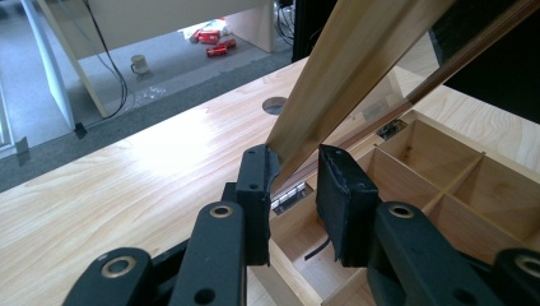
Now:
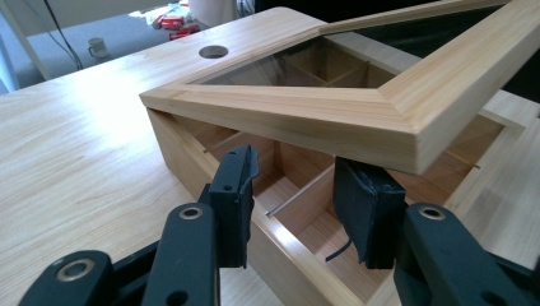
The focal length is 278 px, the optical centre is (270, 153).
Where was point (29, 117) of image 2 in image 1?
[100, 192]
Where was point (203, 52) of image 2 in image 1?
[265, 105]
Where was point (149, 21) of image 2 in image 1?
[187, 35]
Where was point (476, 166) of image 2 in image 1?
out of view
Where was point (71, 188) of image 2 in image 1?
hidden
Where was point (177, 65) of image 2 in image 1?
[242, 124]
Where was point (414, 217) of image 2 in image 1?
on the gripper
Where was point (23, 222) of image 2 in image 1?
out of view
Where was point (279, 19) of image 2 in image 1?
hidden
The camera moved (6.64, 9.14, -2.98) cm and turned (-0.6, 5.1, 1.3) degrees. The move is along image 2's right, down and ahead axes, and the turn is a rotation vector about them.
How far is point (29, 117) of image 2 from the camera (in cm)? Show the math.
Same point in image 1: (100, 192)
Lens distortion: small
Corrected for the turn = (100, 192) rotated by (0.6, -5.1, -1.3) degrees = (65, 196)
Disparity in y = 196 − 117 = 79 px
Pixels from centre = 196 − 153 = 43 px
Depth = (focal length × move down − pixels from centre × move ahead) / disparity = (278 × 9.14 − 43 × (-2.98)) / 79 = (2540.92 − (-128.14)) / 79 = 2669.06 / 79 = 33.8 cm
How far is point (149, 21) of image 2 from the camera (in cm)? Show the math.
Same point in image 1: (187, 35)
Lens distortion: small
Corrected for the turn = (187, 35) rotated by (0.6, -5.1, -1.3) degrees = (156, 30)
Disparity in y = 30 − 21 = 9 px, too small to triangulate
Estimated depth ≈ 219.6 cm
